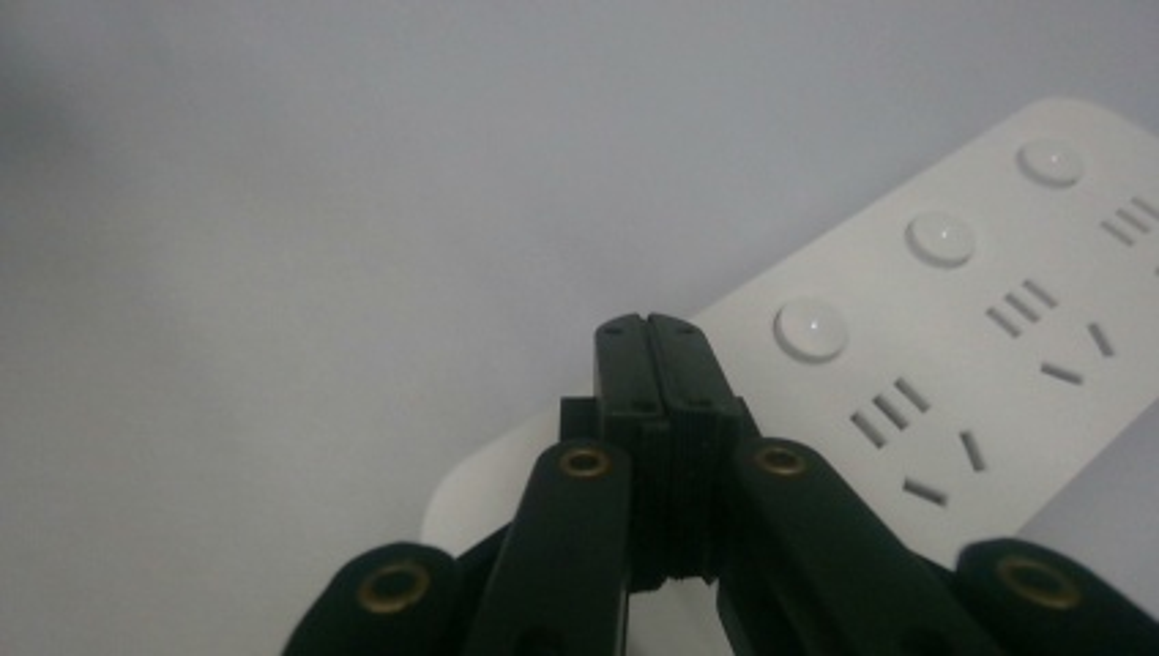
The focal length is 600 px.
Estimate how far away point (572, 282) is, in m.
0.170
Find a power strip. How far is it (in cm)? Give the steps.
Location: (936, 348)
Edge pixels: (896, 189), (1076, 473)
Span in pixels = √((1076 - 896)² + (473 - 189)²) = 336 px
Physical span ≈ 7.2 cm
Depth = focal length · physical span / span in pixels = 600 · 7.2 / 336 = 12.9 cm
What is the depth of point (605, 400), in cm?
7.8
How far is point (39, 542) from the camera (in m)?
0.132
